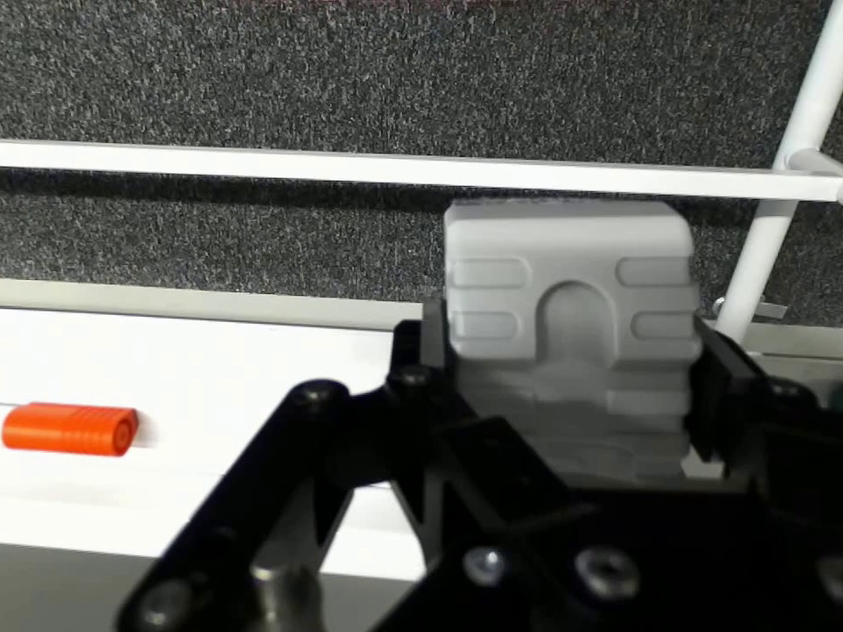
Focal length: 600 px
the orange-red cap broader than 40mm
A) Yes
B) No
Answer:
B
